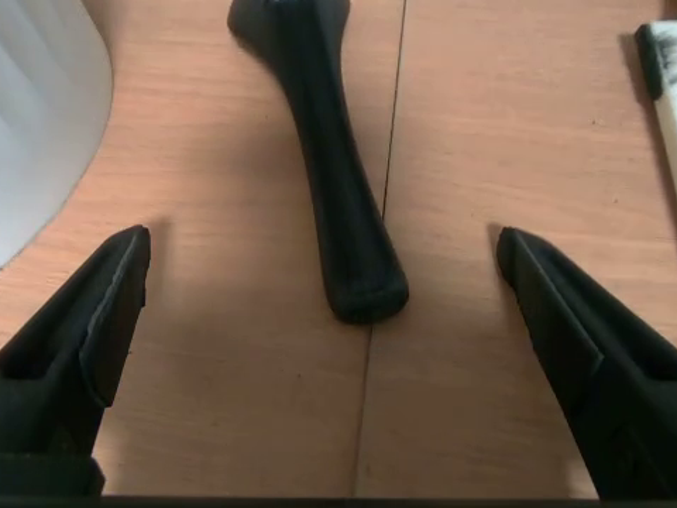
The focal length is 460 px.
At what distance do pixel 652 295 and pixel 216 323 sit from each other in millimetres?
125

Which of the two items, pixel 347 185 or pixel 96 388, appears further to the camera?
pixel 347 185

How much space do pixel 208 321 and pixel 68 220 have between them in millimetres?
61

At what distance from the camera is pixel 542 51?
0.567 ft

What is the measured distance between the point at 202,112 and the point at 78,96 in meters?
0.041

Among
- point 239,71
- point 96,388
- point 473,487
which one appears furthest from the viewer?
point 239,71

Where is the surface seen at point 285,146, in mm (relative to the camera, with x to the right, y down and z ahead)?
(-19, -37, 159)

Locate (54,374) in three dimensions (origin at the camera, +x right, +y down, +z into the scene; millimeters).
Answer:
(-47, 20, 71)

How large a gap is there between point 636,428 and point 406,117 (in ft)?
0.377

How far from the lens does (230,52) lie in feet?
0.562

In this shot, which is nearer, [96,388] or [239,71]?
[96,388]

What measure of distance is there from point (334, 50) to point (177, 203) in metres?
0.075

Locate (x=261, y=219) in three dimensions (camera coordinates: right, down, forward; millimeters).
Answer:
(-25, -11, 148)

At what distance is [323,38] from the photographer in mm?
157

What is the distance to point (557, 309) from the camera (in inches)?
4.00

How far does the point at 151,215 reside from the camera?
14.7 cm

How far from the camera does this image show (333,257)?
13.3 cm

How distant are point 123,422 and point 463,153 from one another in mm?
133

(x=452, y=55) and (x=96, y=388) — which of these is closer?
(x=96, y=388)

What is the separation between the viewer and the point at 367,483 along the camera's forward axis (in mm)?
118

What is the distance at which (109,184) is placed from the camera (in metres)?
0.151

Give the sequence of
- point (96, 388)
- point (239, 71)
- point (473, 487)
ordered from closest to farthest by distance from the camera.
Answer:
point (96, 388)
point (473, 487)
point (239, 71)

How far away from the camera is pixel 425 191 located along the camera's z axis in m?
0.153
